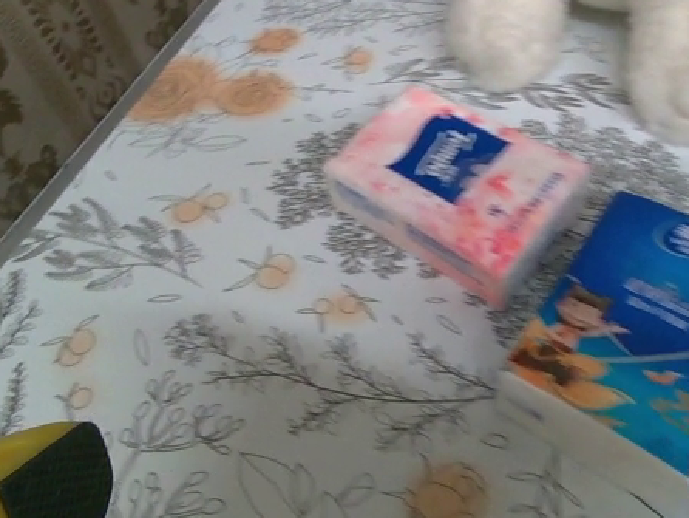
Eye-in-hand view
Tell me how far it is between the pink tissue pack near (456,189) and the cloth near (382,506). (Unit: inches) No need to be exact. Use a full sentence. As the crow flies, the pink tissue pack near (456,189) to the cloth near (382,506) is 4 inches.
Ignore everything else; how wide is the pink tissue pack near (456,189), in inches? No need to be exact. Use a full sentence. From the image, the width of the pink tissue pack near (456,189) is estimated at 2 inches.
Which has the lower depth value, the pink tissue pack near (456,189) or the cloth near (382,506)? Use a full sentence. Checking the pink tissue pack near (456,189) against the cloth near (382,506), the one with less depth is the cloth.
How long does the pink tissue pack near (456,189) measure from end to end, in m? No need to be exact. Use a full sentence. A ruler laid along the pink tissue pack near (456,189) would read about 0.07 meters.
